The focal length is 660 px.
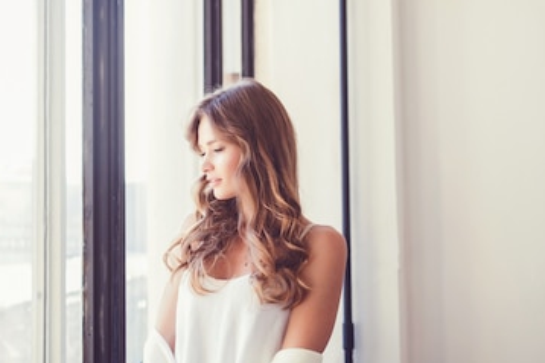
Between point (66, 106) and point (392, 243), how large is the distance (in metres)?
0.96

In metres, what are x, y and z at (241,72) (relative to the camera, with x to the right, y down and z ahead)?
(-0.09, -0.32, 1.94)

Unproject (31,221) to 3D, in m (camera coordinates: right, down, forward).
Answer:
(-0.46, 0.08, 1.24)

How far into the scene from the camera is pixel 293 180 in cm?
130

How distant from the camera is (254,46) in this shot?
198 centimetres

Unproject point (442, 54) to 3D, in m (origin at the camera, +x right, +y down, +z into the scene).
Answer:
(0.47, -0.36, 1.91)

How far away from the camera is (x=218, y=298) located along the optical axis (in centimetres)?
123

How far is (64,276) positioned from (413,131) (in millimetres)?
1085

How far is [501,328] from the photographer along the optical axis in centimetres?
186

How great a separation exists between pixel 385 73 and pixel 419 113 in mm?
168

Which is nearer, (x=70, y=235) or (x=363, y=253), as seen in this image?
(x=70, y=235)

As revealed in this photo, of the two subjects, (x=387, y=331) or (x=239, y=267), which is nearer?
(x=239, y=267)

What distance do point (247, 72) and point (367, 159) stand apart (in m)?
0.43

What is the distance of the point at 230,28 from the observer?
1966 mm

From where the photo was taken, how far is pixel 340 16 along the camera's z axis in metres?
1.81

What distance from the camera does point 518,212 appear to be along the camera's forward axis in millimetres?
1839

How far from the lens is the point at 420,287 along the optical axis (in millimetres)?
1921

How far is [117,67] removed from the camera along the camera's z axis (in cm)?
136

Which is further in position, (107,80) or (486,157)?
(486,157)

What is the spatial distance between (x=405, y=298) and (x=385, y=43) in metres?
0.71

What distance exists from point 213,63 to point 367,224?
2.05 ft
